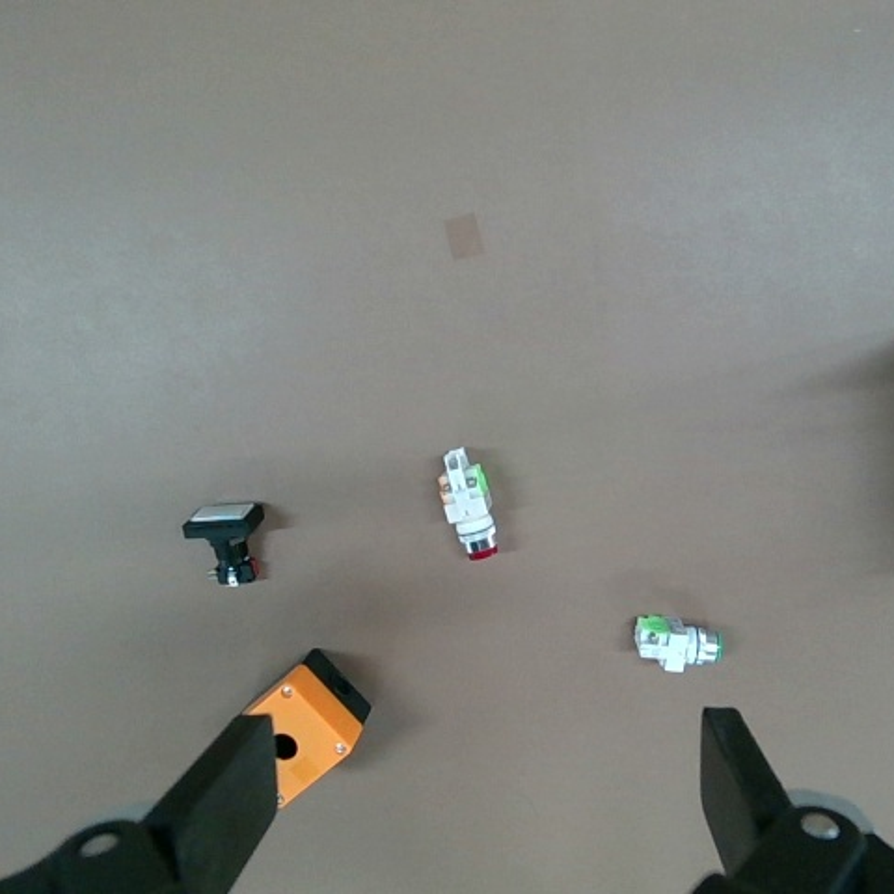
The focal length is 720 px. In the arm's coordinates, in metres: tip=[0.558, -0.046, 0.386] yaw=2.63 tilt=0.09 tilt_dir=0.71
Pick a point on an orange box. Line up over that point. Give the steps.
Orange box: pixel (306, 727)
Spot straight below the gripper: (541, 447)
Error right in the picture ≈ -0.172 m
Error up in the picture ≈ -0.190 m
Picture right, in the arm's axes = (cos(yaw), sin(yaw)) = (cos(2.63), sin(2.63)) = (-0.872, 0.490)
Picture up, in the arm's axes = (-sin(yaw), cos(yaw)) = (-0.490, -0.872)
Move = error right · picture right + error up · picture up = -0.172 · (-0.872, 0.490) + (-0.190) · (-0.490, -0.872) = (0.243, 0.081) m
Goal = tip + move = (0.558, -0.046) + (0.243, 0.081) = (0.801, 0.035) m
Length of the move = √(0.243² + 0.081²) = 0.256 m
Lined up before the move (within 0.02 m)? 0.256 ≥ 0.02, so no
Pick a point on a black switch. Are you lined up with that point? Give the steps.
Black switch: pixel (226, 541)
Spot straight below the gripper: (541, 447)
Error right in the picture ≈ -0.237 m
Error up in the picture ≈ -0.062 m
Picture right, in the arm's axes = (cos(yaw), sin(yaw)) = (cos(2.63), sin(2.63)) = (-0.872, 0.490)
Picture up, in the arm's axes = (-sin(yaw), cos(yaw)) = (-0.490, -0.872)
Move = error right · picture right + error up · picture up = -0.237 · (-0.872, 0.490) + (-0.062) · (-0.490, -0.872) = (0.237, -0.062) m
Goal = tip + move = (0.558, -0.046) + (0.237, -0.062) = (0.795, -0.108) m
Length of the move = √(0.237² + (-0.062)²) = 0.245 m
Lined up (within 0.02 m)? 0.245 ≥ 0.02, so no
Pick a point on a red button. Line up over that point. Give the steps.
Red button: pixel (468, 507)
Spot straight below the gripper: (541, 447)
Error right in the picture ≈ -0.053 m
Error up in the picture ≈ -0.039 m
Picture right, in the arm's axes = (cos(yaw), sin(yaw)) = (cos(2.63), sin(2.63)) = (-0.872, 0.490)
Picture up, in the arm's axes = (-sin(yaw), cos(yaw)) = (-0.490, -0.872)
Move = error right · picture right + error up · picture up = -0.053 · (-0.872, 0.490) + (-0.039) · (-0.490, -0.872) = (0.065, 0.008) m
Goal = tip + move = (0.558, -0.046) + (0.065, 0.008) = (0.623, -0.038) m
Length of the move = √(0.065² + 0.008²) = 0.065 m
Lined up before the move (within 0.02 m)? 0.065 ≥ 0.02, so no
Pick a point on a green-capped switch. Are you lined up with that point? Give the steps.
Green-capped switch: pixel (677, 643)
Spot straight below the gripper: (541, 447)
Error right in the picture ≈ 0.100 m
Error up in the picture ≈ -0.145 m
Picture right, in the arm's axes = (cos(yaw), sin(yaw)) = (cos(2.63), sin(2.63)) = (-0.872, 0.490)
Picture up, in the arm's axes = (-sin(yaw), cos(yaw)) = (-0.490, -0.872)
Move = error right · picture right + error up · picture up = 0.100 · (-0.872, 0.490) + (-0.145) · (-0.490, -0.872) = (-0.016, 0.175) m
Goal = tip + move = (0.558, -0.046) + (-0.016, 0.175) = (0.542, 0.129) m
Length of the move = √((-0.016)² + 0.175²) = 0.176 m
Lined up (within 0.02 m)? 0.176 ≥ 0.02, so no
